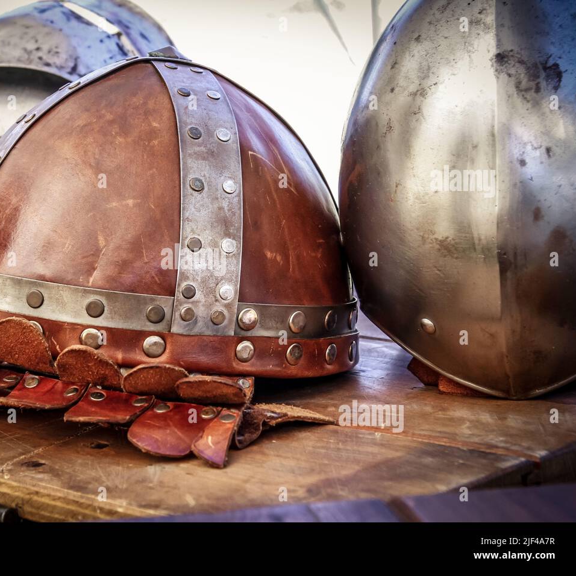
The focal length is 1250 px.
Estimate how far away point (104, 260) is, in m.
0.680
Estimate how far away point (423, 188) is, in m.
0.705
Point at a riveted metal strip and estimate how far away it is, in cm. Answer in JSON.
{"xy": [205, 203], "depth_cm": 68.9}
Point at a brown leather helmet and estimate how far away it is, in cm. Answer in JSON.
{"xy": [137, 264], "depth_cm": 67.7}
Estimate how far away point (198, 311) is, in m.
0.676
